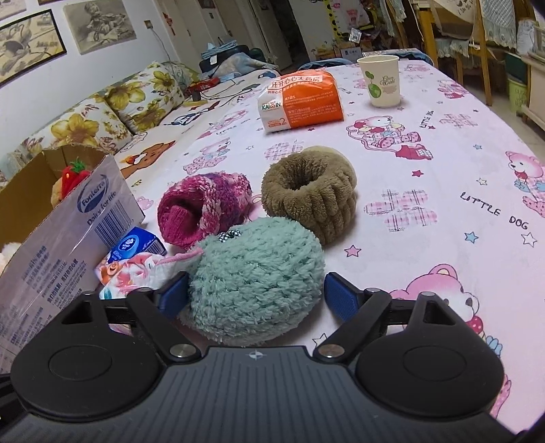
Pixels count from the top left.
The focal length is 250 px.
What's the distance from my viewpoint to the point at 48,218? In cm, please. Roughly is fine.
16cm
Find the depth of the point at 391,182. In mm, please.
205mm
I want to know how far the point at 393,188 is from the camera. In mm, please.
199mm
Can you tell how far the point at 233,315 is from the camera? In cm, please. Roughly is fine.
10cm
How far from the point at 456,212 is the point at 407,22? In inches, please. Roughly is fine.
85in
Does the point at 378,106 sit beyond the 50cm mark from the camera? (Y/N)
N
